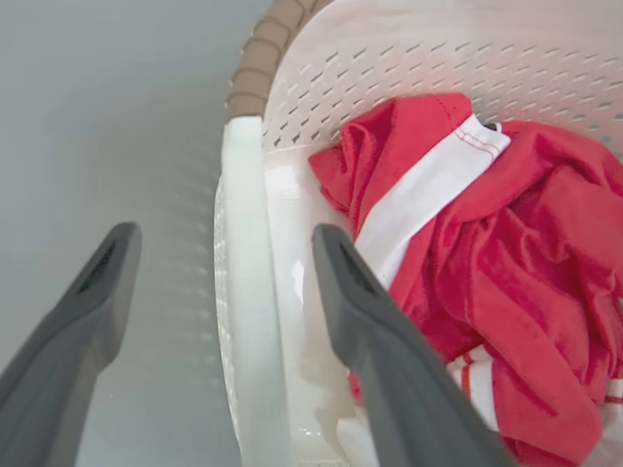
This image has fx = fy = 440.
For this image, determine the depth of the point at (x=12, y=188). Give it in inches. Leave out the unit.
7.9

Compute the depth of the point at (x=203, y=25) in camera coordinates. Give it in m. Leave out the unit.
0.256

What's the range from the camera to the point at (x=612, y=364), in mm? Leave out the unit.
222

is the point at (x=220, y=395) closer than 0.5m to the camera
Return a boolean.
true

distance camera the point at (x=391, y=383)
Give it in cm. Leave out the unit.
7.6

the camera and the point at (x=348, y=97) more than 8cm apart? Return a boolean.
true

